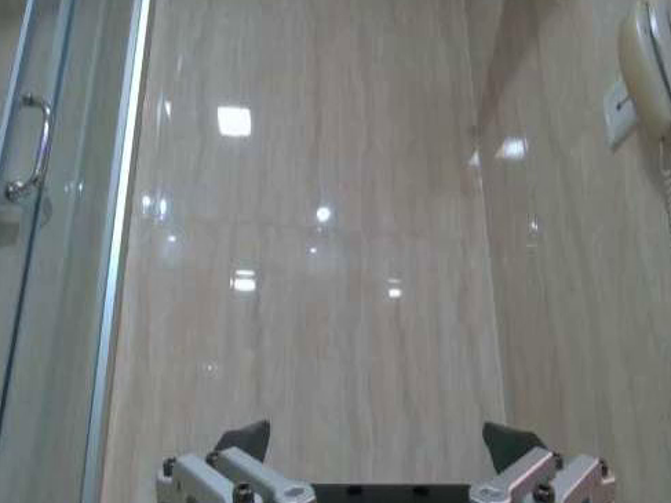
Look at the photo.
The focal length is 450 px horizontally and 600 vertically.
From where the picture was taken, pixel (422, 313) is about 45 inches away.
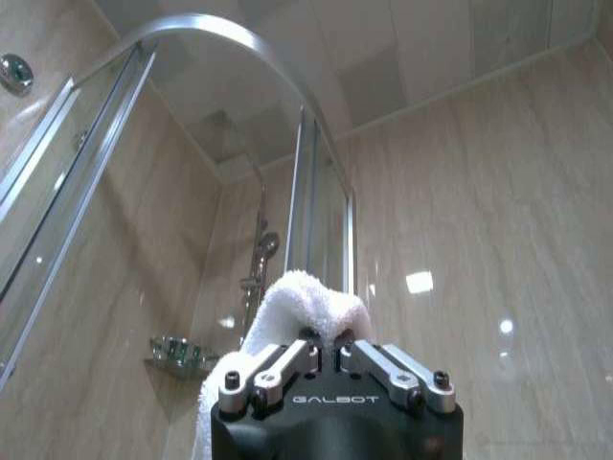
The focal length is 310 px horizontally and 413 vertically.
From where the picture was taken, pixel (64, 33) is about 48 inches away.
